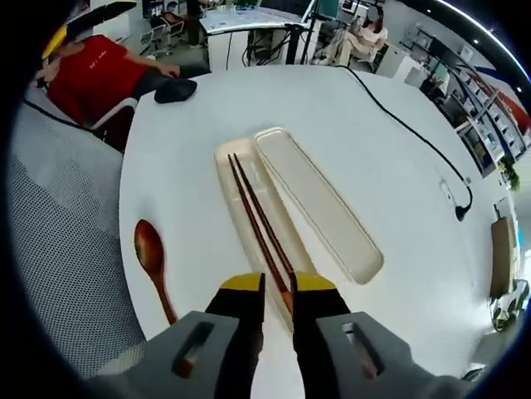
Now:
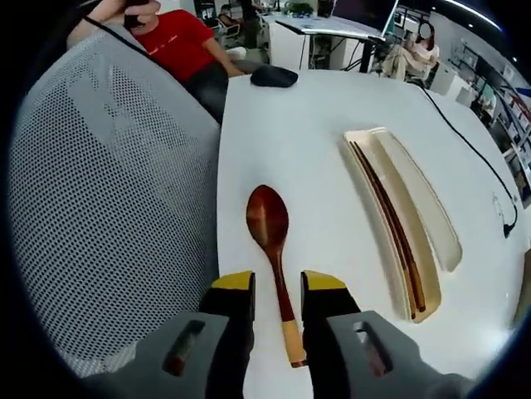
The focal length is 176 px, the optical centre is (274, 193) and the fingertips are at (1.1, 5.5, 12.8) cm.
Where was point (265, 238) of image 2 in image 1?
[147, 269]
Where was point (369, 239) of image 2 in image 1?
[245, 264]
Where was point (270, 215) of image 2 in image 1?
[149, 248]
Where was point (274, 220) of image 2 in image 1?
[152, 252]
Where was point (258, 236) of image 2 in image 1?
[143, 266]
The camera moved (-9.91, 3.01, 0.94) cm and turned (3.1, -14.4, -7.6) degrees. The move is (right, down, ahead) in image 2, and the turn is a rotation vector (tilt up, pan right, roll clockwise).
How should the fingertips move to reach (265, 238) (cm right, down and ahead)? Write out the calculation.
Same point in image 1: (147, 269)
Lens distortion: too large to triangulate
Estimated depth: about 15.8 cm
Right of the camera = (x - centre x) * depth / focal length = (265 - 274) * 15.8 / 176 = -0.8 cm
Down from the camera = (y - centre y) * depth / focal length = (238 - 193) * 15.8 / 176 = 4.0 cm
From the fingertips = (right, down, depth) - fingertips = (-0.8, 4.0, 15.8) - (1.1, 5.5, 12.8) = (-1.9, -1.5, 3.0) cm
Between the fingers? no
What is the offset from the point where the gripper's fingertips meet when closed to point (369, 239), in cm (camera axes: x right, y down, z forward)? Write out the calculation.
Same point in image 1: (245, 264)
Lens distortion: too large to triangulate
Estimated depth: about 15.8 cm
Right of the camera: about 9.8 cm
Down from the camera: about 4.7 cm
From the fingertips = (right, down, depth) - fingertips = (9.8, 4.7, 15.8) - (1.1, 5.5, 12.8) = (8.7, -0.8, 3.0) cm
Between the fingers? no
